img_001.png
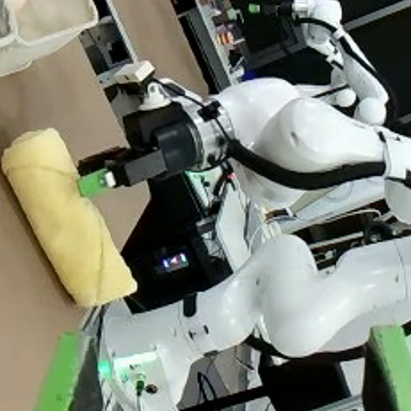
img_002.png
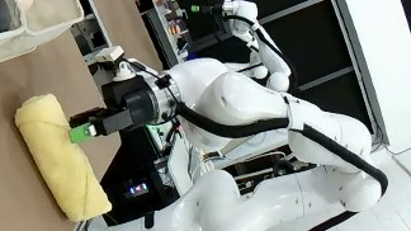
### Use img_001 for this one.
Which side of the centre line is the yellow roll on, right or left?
left

